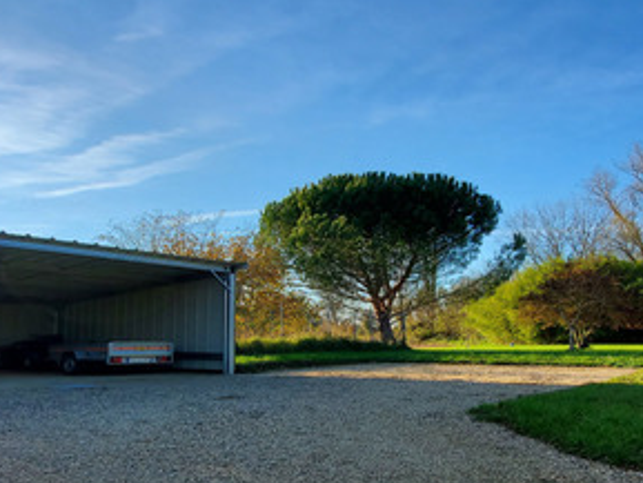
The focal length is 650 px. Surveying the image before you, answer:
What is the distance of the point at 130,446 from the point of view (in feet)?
21.0

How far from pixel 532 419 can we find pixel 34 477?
17.2 ft

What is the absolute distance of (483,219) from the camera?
3250 cm

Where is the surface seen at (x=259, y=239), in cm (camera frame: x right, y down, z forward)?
(-269, 3, 2947)

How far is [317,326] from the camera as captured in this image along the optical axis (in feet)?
104

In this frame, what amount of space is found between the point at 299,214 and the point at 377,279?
4.90m

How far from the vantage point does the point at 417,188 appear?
1219 inches

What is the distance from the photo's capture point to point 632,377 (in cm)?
1239

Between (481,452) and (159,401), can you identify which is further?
(159,401)

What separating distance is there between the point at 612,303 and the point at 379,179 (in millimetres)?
13911

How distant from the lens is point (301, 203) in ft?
104

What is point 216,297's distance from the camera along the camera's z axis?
635 inches

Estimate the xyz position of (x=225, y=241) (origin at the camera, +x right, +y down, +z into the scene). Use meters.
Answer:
(-4.04, 0.13, 28.53)

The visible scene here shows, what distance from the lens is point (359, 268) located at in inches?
1173

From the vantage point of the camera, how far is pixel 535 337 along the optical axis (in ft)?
98.8

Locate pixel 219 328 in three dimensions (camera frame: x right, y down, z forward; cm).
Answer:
(-245, 218, 1590)

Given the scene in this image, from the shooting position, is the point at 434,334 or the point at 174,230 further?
the point at 434,334

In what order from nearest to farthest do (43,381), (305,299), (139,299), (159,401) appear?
(159,401) < (43,381) < (139,299) < (305,299)

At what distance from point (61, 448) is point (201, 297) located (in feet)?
34.1

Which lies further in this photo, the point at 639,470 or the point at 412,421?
the point at 412,421

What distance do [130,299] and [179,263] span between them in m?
5.81

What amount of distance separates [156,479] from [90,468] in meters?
0.76

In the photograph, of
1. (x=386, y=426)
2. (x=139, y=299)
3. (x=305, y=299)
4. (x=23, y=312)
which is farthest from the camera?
(x=305, y=299)
